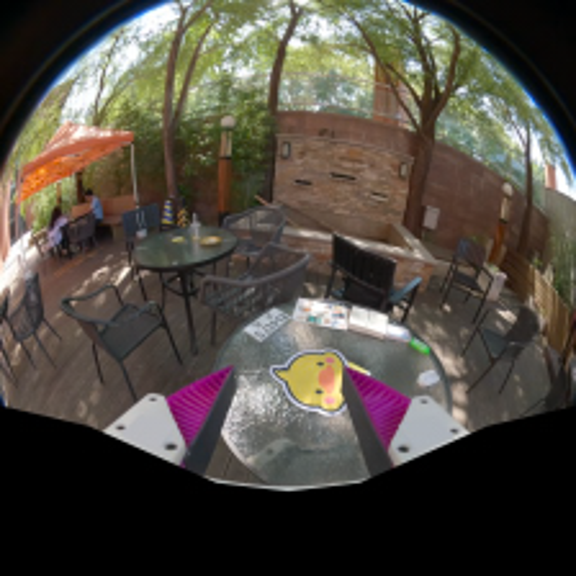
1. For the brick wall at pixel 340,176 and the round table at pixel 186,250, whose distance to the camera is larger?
brick wall
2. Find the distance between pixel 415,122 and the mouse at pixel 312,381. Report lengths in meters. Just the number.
4.55
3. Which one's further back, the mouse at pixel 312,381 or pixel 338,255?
pixel 338,255
